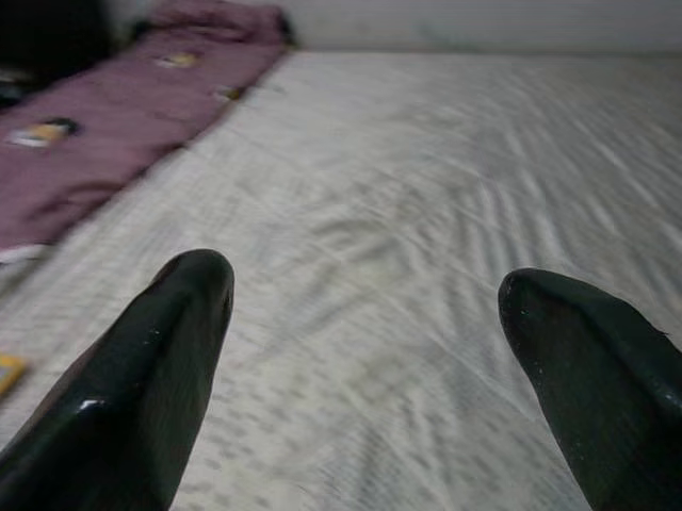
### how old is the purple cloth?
can't tell from the photo

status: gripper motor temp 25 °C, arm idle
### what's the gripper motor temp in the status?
25 °C

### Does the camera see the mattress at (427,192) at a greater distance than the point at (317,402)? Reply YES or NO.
YES

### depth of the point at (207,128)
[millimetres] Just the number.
806

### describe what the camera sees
Two dark gripper fingers reach over a pale, wrinkled fabric surface, with a purple patterned cloth at the upper left, a bit of something yellow at the left edge and a light wall at the back.

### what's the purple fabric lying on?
the pale, wrinkled sheet-like surface

